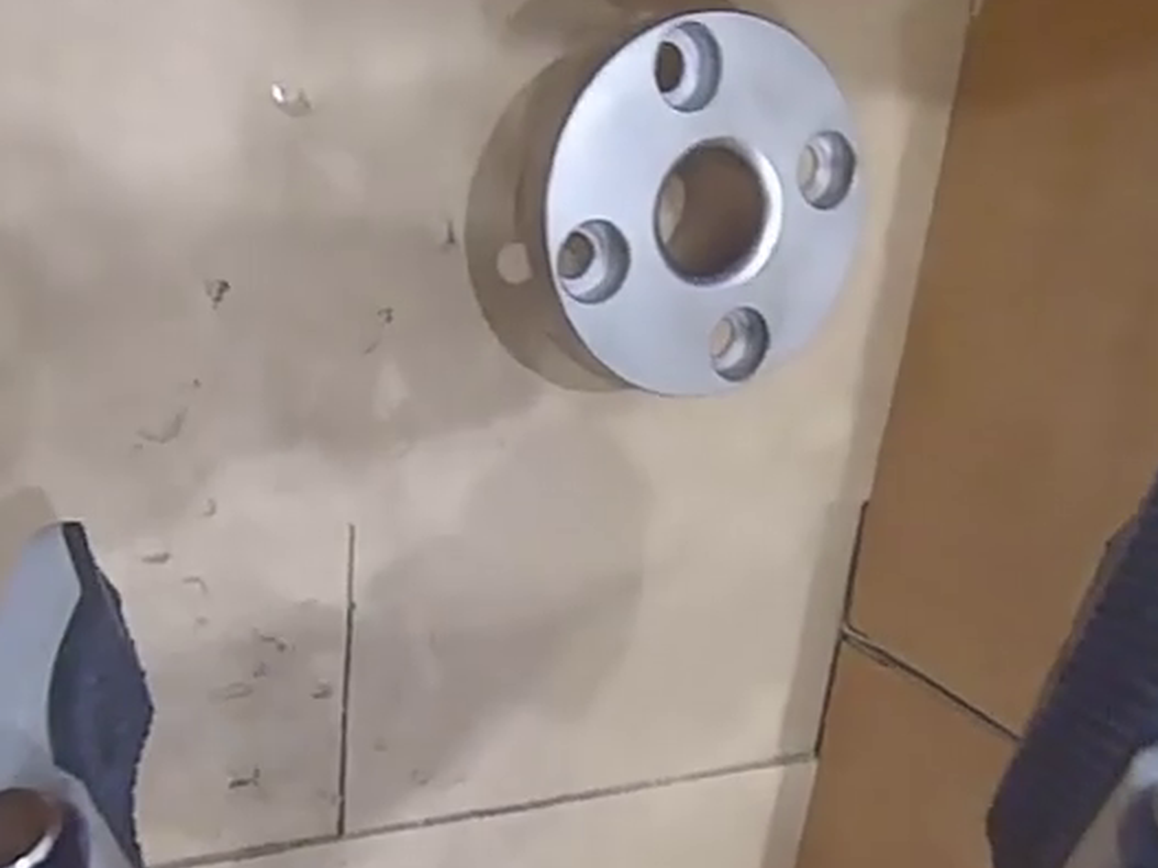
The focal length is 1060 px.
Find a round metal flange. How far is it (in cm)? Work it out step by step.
Location: (704, 181)
Endpoints: (653, 392), (747, 17)
Size in pixels = √((747 − 653)² + (392 − 17)²) = 387 px
Real size ≈ 5.7 cm
Distance = focal length × real size ÷ size in pixels = 1060 × 5.7 ÷ 387 = 15.6 cm
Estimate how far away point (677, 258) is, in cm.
17.3
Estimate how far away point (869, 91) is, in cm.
19.6
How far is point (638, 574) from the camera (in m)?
0.21
